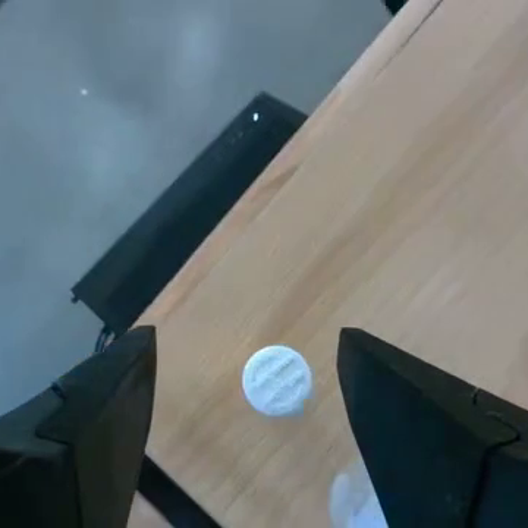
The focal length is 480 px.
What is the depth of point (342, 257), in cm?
20.2
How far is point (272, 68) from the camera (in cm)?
135.4
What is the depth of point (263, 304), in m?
0.200
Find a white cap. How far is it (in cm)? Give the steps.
Location: (276, 373)
Edges: (277, 345), (277, 415)
Span in pixels = 415 - 345 = 70 px
True span: about 1.8 cm
Depth = focal length * true span / span in pixels = 480 * 1.8 / 70 = 12.3 cm
